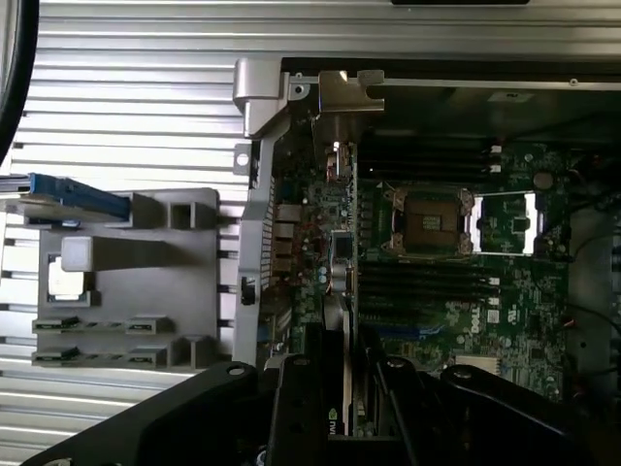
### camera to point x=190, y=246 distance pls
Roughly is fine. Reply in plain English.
In this image, the depth of point x=190, y=246 is roughly 442 mm.

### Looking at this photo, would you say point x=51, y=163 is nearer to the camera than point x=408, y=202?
No

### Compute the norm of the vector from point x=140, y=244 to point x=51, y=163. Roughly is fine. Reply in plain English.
From point x=140, y=244 to point x=51, y=163 it is 194 mm.

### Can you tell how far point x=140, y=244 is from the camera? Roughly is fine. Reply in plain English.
The z-distance from the camera to point x=140, y=244 is 391 mm.

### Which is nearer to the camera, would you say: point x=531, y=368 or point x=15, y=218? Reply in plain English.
Of point x=531, y=368 and point x=15, y=218, the camera is closer to point x=531, y=368.

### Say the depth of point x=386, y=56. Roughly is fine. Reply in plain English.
The estimated depth of point x=386, y=56 from the camera is 436 mm.

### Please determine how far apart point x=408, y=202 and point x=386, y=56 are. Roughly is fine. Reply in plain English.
The real-world distance between point x=408, y=202 and point x=386, y=56 is approximately 174 mm.

